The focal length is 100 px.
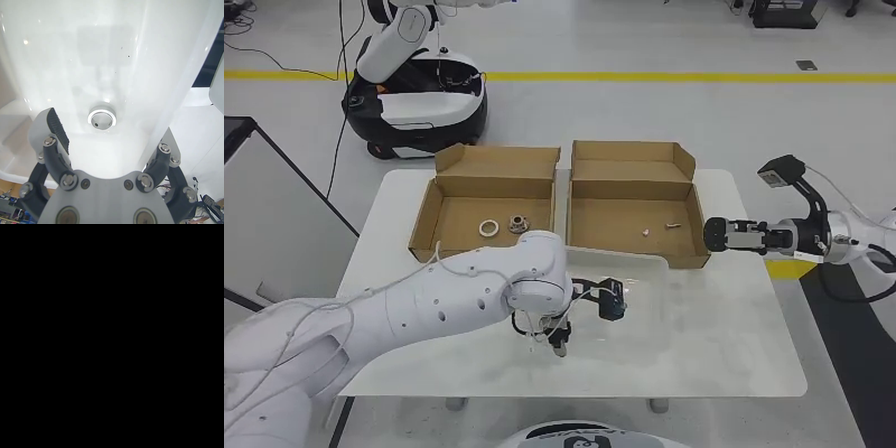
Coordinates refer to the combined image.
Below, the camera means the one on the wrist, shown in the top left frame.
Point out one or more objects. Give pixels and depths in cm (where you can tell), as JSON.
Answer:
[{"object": "metal ring", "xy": [101, 118]}, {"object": "white tray", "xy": [59, 53], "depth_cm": 12.8}]

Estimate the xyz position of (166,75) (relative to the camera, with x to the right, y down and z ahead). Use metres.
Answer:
(0.077, -0.051, 0.144)

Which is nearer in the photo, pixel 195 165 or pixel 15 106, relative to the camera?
pixel 15 106

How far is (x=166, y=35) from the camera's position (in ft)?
0.39

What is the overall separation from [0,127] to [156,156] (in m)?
0.21

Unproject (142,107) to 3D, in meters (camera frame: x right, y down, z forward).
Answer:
(0.050, -0.008, 0.173)

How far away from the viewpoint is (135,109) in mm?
175

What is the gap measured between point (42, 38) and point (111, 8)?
9.0cm

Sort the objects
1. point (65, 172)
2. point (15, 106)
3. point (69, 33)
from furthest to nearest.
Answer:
1. point (15, 106)
2. point (69, 33)
3. point (65, 172)

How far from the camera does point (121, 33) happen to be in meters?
0.12

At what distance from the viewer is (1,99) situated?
13.5 cm

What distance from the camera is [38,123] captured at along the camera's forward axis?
86 millimetres

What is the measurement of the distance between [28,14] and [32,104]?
0.13 meters

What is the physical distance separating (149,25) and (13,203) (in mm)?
4182

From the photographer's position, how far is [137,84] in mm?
152

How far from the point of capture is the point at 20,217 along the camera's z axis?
2.65m

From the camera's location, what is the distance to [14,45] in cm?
12.3

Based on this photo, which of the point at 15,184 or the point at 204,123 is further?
the point at 204,123
